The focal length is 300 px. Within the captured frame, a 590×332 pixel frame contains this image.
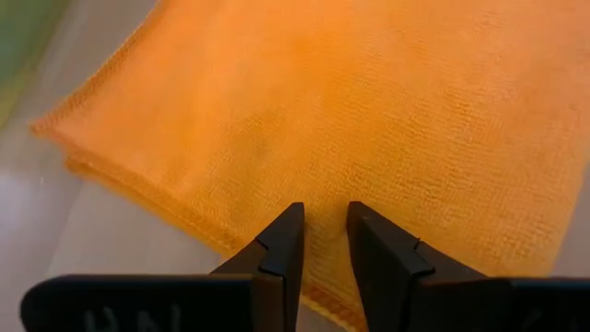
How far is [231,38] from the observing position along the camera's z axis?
0.504 feet

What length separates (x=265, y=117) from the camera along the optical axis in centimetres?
13.3

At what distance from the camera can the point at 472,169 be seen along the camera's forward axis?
0.110m

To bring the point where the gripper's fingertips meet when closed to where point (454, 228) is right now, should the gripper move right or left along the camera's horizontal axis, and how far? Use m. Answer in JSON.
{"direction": "right", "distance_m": 0.045}

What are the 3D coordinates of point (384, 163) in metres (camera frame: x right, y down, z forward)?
(0.034, -0.002, 0.117)

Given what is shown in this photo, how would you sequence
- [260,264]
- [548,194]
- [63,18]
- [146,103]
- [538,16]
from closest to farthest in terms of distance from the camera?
[260,264] → [548,194] → [538,16] → [146,103] → [63,18]

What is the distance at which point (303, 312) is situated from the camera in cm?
10.5

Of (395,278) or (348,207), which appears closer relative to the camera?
(395,278)

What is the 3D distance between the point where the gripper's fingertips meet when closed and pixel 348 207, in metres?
0.011

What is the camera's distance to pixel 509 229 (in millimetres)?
100

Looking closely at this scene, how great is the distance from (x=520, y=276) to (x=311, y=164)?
0.081m

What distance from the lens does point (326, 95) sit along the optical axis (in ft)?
0.436

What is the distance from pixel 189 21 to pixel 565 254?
0.196 meters

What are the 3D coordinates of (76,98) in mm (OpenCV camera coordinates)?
(-122, -39, 163)

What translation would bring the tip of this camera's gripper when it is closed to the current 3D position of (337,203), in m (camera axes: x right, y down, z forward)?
(0.005, -0.006, 0.005)

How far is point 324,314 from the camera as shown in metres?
0.103

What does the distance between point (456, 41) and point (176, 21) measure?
5.73 inches

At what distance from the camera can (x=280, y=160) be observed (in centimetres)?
12.6

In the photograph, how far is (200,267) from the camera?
11.8cm

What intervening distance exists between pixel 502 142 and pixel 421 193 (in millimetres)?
36

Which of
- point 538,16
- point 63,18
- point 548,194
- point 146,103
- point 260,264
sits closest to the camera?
point 260,264

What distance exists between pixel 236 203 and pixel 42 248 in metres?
0.096

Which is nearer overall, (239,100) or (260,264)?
(260,264)

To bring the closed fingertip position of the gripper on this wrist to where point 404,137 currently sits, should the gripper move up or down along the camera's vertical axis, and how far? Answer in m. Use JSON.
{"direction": "up", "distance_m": 0.032}

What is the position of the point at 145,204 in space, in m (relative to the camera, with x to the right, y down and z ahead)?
(-0.068, 0.016, 0.133)

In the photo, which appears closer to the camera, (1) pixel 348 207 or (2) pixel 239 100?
(1) pixel 348 207

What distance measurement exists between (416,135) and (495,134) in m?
0.029
